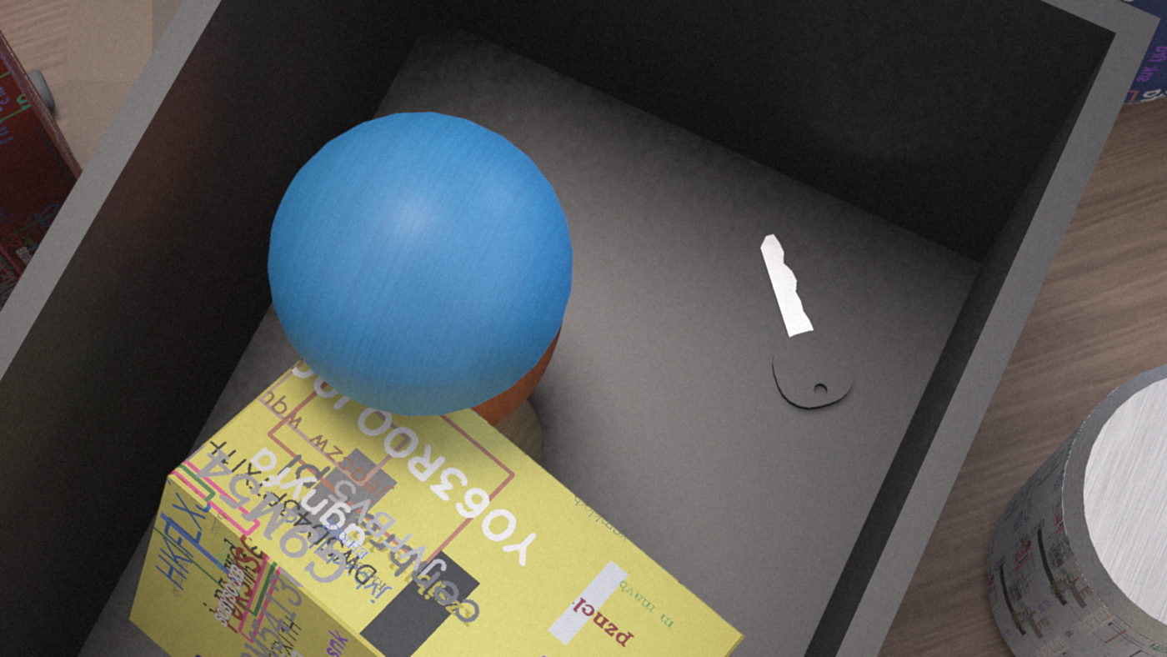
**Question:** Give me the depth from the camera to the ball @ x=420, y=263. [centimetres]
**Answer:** 45.8cm

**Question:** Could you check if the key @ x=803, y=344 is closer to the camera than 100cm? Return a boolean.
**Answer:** True

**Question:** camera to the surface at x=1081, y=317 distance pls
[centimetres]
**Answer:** 65.0cm

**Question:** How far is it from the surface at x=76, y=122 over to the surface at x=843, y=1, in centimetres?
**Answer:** 25.4cm

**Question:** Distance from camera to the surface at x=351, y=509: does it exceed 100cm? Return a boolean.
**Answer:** False

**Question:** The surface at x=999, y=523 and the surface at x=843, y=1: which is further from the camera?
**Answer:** The surface at x=999, y=523

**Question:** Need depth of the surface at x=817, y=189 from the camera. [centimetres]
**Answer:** 65.6cm

